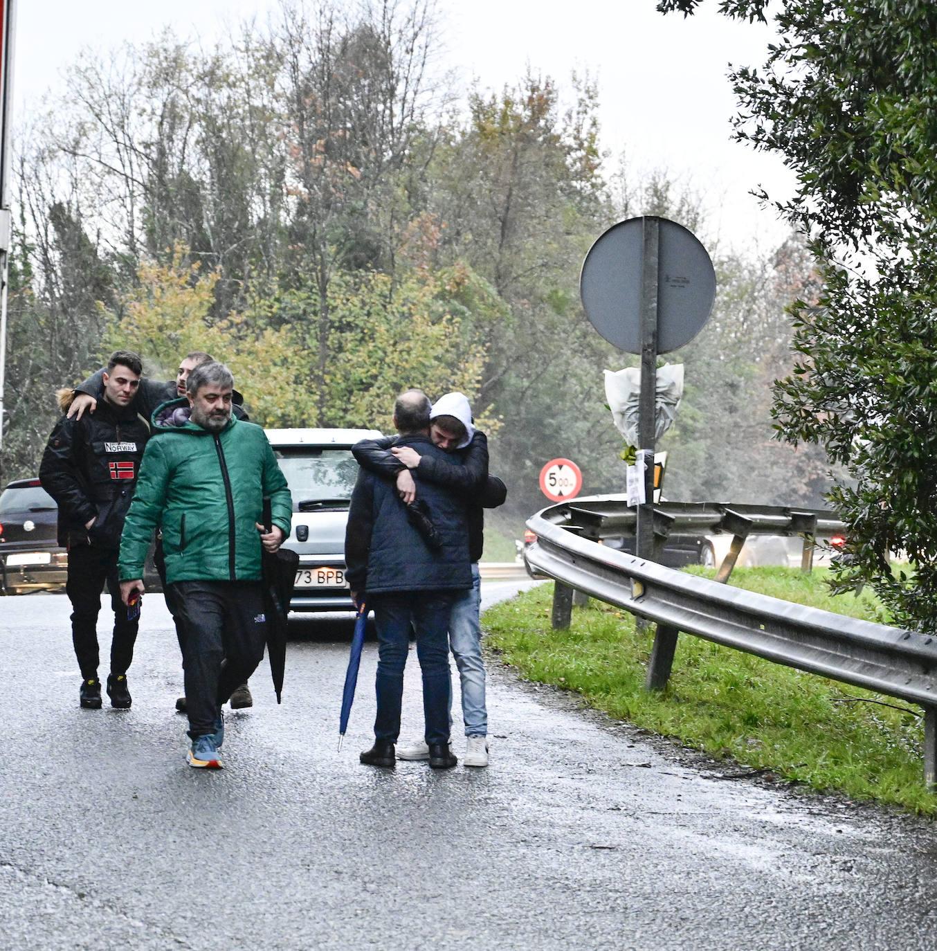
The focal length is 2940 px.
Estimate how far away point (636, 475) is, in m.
20.078
